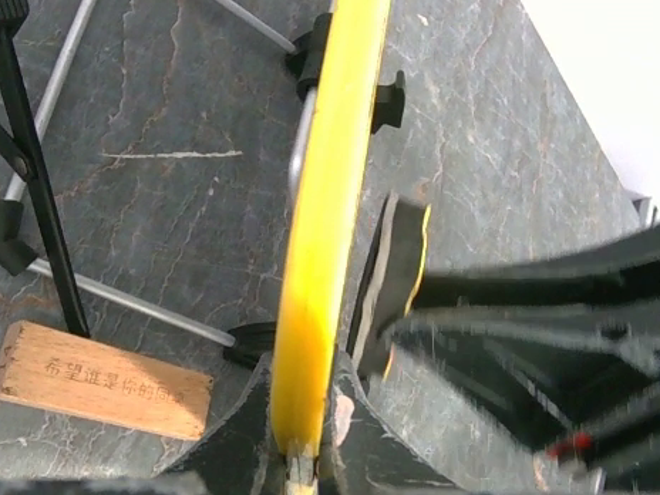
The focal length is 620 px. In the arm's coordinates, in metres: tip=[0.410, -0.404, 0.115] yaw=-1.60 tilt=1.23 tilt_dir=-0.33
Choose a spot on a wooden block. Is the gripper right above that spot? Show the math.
Wooden block: pixel (100, 379)
Spot straight below the gripper: (140, 388)
Offset right in the image ≈ -0.015 m
Offset up in the image ≈ 0.003 m
Image right, in the arm's axes = (cos(yaw), sin(yaw)) = (cos(-1.60), sin(-1.60)) = (-0.029, -1.000)
Image up, in the arm's axes = (-sin(yaw), cos(yaw)) = (1.000, -0.029)
Move = offset right × image right + offset up × image up = -0.015 × (-0.029, -1.000) + 0.003 × (1.000, -0.029) = (0.003, 0.015) m
Goal = tip + move = (0.410, -0.404) + (0.003, 0.015) = (0.413, -0.389) m
Length of the move = √(0.003² + 0.015²) = 0.015 m
Lined up (within 0.02 m)? 0.015 < 0.02, so yes
